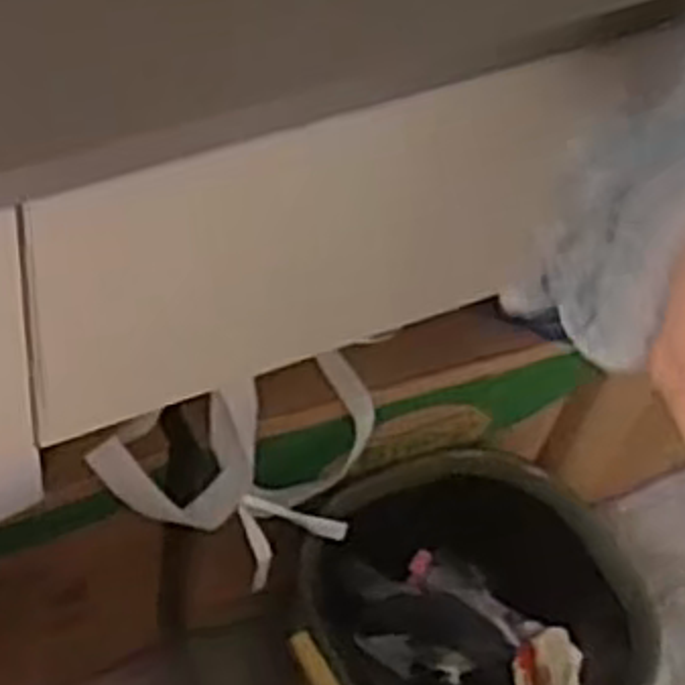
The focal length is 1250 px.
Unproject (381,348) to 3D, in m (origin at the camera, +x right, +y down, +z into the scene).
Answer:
(0.026, 0.004, 0.885)

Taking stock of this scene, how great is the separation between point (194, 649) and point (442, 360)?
1.327ft

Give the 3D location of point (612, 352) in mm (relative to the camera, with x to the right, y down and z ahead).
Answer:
(91, 4, 441)

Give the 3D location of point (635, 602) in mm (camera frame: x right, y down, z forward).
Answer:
(204, 184, 918)

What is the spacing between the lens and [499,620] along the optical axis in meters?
0.97

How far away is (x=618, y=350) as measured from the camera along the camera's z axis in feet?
1.44

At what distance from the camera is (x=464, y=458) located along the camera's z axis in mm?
977

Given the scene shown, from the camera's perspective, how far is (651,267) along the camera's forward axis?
16.69 inches

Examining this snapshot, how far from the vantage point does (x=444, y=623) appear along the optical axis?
3.703ft

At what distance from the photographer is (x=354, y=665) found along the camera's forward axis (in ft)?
2.93

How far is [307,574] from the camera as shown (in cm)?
90.0

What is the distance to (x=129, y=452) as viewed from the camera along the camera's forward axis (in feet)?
2.68

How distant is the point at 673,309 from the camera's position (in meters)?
0.42
